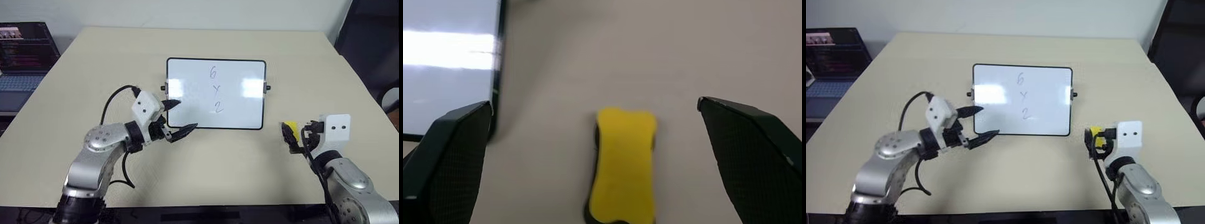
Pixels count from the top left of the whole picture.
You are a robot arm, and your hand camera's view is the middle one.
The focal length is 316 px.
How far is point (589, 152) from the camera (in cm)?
20.0
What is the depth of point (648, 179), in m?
0.176
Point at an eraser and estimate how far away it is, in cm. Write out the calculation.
Pixel: (622, 168)
Endpoints: (594, 168), (652, 176)
Span in pixels = sqrt((652 - 594)^2 + (176 - 168)^2) = 59 px
True span ≈ 3.3 cm
Depth = focal length * true span / span in pixels = 316 * 3.3 / 59 = 17.7 cm
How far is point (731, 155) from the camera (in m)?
0.085
